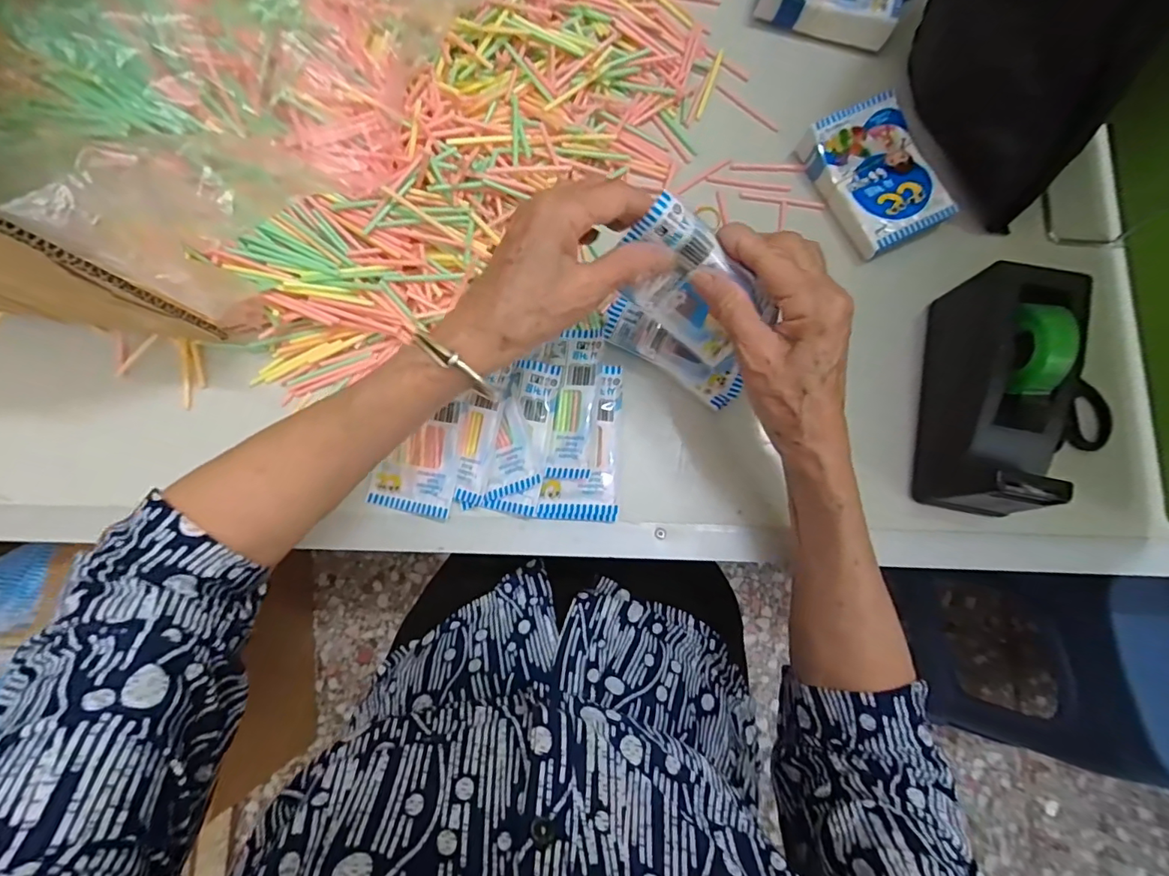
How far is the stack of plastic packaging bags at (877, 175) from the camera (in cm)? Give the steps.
Edge pixels: (835, 111), (908, 242)
Actual span: about 11.2 cm
Apparent span = sqrt((908 - 835)^2 + (242 - 111)^2) = 150 px
Focal length: about 530 px
Distance = focal length * actual span / apparent span = 530 * 11.2 / 150 = 39.6 cm
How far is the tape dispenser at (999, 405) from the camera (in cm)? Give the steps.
Edge pixels: (1006, 261), (1006, 516)
Actual span: about 16.4 cm
Apparent span = 516 - 261 = 255 px
Distance = focal length * actual span / apparent span = 530 * 16.4 / 255 = 34.1 cm
